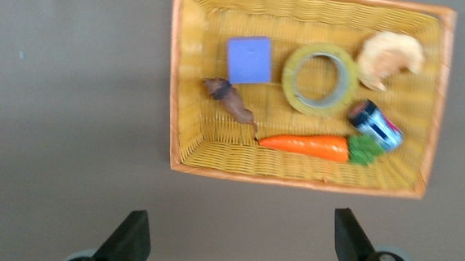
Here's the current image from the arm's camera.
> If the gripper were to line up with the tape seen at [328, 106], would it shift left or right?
Looks like right.
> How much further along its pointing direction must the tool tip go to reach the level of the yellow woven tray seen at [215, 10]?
0.35 m more.
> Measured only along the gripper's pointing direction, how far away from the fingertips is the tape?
Approx. 0.33 m.
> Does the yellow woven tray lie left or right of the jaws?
Left!
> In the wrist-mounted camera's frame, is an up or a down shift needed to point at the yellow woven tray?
Up in the wrist-cam view.
